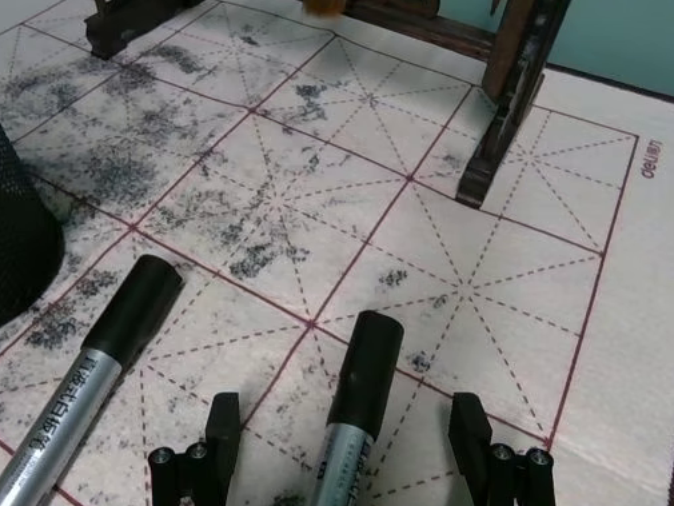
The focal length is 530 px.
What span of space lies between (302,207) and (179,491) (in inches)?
6.06

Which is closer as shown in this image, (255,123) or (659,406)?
(659,406)

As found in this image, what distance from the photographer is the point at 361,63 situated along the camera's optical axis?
0.337 meters

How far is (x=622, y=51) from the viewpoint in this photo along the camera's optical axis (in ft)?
1.085

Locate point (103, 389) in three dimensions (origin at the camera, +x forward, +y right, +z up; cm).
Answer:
(18.8, -8.5, -4.9)

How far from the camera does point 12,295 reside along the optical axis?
21.0 centimetres

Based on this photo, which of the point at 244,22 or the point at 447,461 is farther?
the point at 244,22

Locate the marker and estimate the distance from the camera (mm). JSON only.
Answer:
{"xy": [363, 362], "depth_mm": 190}

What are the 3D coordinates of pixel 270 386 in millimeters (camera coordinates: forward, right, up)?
(203, -26, -51)

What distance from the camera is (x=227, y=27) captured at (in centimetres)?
35.7

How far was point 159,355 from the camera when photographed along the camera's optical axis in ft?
0.683

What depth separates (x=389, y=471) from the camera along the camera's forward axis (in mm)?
186

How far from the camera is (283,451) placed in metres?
0.188

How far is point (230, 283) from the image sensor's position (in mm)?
231

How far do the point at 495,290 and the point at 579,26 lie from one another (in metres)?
0.206

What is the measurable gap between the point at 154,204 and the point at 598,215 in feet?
0.720

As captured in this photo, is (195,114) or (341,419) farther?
(195,114)

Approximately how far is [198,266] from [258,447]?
0.086m
